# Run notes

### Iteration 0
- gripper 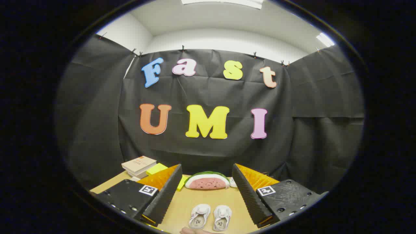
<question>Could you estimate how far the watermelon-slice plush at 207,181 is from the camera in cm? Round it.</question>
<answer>54</answer>

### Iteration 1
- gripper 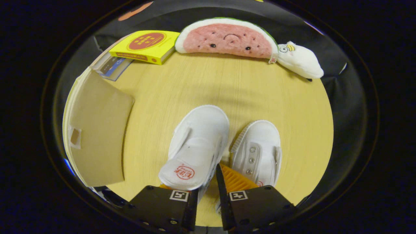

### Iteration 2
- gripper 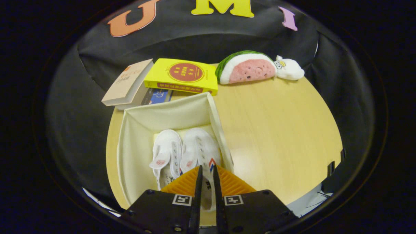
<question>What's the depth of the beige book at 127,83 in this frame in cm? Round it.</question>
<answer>32</answer>
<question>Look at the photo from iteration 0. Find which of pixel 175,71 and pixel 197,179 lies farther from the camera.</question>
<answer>pixel 175,71</answer>
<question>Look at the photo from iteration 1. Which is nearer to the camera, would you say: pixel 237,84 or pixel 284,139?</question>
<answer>pixel 284,139</answer>
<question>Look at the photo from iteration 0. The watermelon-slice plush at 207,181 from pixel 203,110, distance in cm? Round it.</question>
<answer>64</answer>
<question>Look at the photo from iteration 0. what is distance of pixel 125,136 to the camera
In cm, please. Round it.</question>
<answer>82</answer>
